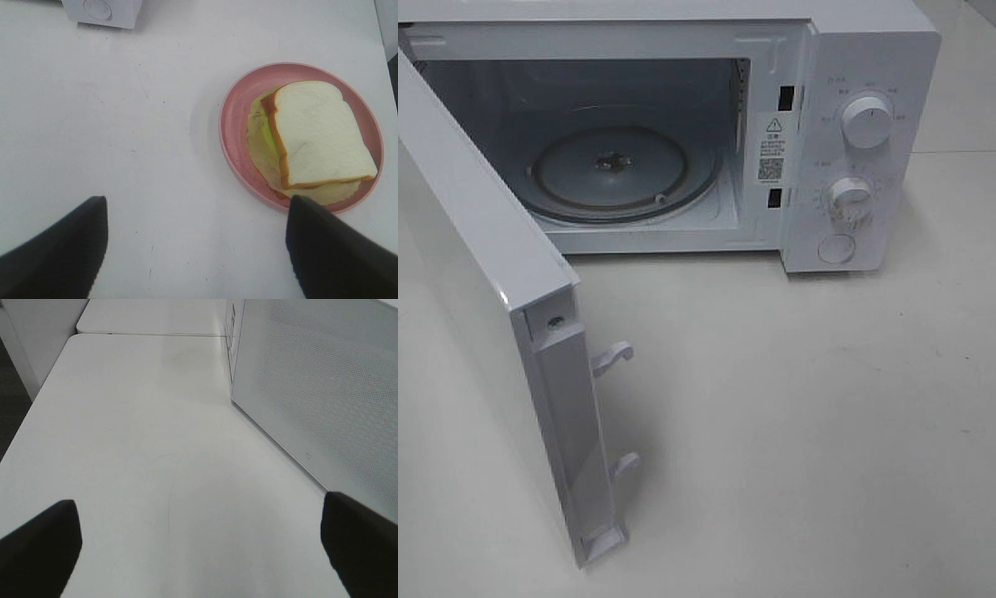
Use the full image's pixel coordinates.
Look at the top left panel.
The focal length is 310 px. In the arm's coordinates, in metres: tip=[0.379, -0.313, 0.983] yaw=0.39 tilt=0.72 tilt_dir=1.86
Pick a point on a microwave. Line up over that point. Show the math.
Microwave: at (103, 11)
Spot straight below the gripper: (172, 240)
Offset right in the image: about -0.103 m
Offset up in the image: about 0.290 m
Image right, in the arm's axes = (cos(yaw), sin(yaw)) = (cos(0.39), sin(0.39)) = (0.925, 0.380)
Image up, in the arm's axes = (-sin(yaw), cos(yaw)) = (-0.380, 0.925)
Move = offset right * image right + offset up * image up = -0.103 * (0.925, 0.380) + 0.290 * (-0.380, 0.925) = (-0.205, 0.229) m
Target = tip + move = (0.379, -0.313) + (-0.205, 0.229) = (0.174, -0.084) m
Length of the move = sqrt((-0.205)^2 + 0.229^2) = 0.307 m
Lined up already (within 0.02 m)? 0.307 >= 0.02, so no
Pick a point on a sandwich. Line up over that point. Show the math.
Sandwich: at (319, 134)
Spot straight below the gripper: (172, 240)
Offset right in the image: about 0.167 m
Offset up in the image: about 0.119 m
Image right, in the arm's axes = (cos(yaw), sin(yaw)) = (cos(0.39), sin(0.39)) = (0.925, 0.380)
Image up, in the arm's axes = (-sin(yaw), cos(yaw)) = (-0.380, 0.925)
Move = offset right * image right + offset up * image up = 0.167 * (0.925, 0.380) + 0.119 * (-0.380, 0.925) = (0.109, 0.174) m
Target = tip + move = (0.379, -0.313) + (0.109, 0.174) = (0.488, -0.139) m
Length of the move = sqrt(0.109^2 + 0.174^2) = 0.205 m
Lined up already (within 0.02 m)? 0.205 >= 0.02, so no
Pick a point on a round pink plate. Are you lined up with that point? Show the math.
Round pink plate: at (233, 127)
Spot straight below the gripper: (172, 240)
Offset right in the image: about 0.074 m
Offset up in the image: about 0.140 m
Image right, in the arm's axes = (cos(yaw), sin(yaw)) = (cos(0.39), sin(0.39)) = (0.925, 0.380)
Image up, in the arm's axes = (-sin(yaw), cos(yaw)) = (-0.380, 0.925)
Move = offset right * image right + offset up * image up = 0.074 * (0.925, 0.380) + 0.140 * (-0.380, 0.925) = (0.015, 0.158) m
Target = tip + move = (0.379, -0.313) + (0.015, 0.158) = (0.394, -0.155) m
Length of the move = sqrt(0.015^2 + 0.158^2) = 0.159 m
Lined up (within 0.02 m)? 0.159 >= 0.02, so no
